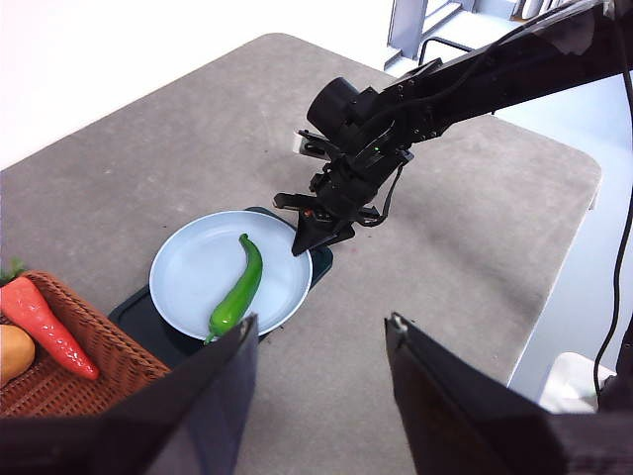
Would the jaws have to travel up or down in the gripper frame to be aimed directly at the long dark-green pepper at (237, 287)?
down
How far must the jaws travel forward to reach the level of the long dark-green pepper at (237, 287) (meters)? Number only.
0.392
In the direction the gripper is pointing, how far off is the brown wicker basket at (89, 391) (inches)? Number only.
10.9
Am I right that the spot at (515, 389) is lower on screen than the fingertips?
yes
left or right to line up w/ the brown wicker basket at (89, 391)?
left
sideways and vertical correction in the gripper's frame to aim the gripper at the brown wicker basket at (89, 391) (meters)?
0.248 left, 0.247 down
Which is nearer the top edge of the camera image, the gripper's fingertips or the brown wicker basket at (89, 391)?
the gripper's fingertips
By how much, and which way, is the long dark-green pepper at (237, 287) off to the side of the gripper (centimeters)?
10.8 left
